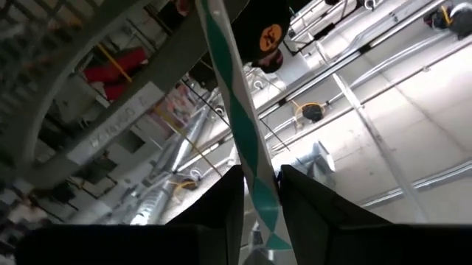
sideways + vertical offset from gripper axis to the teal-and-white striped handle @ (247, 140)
The offset is 0.6 centimeters left and 1.9 centimeters up.
